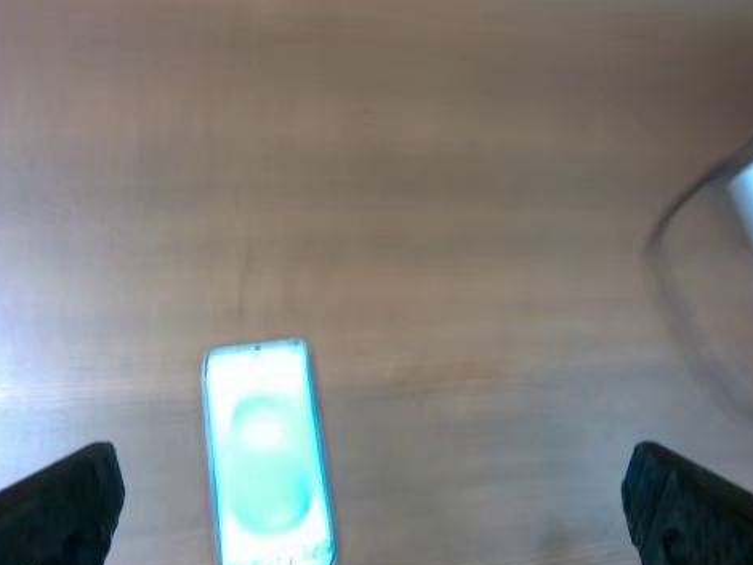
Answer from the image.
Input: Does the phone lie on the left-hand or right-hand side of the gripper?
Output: left
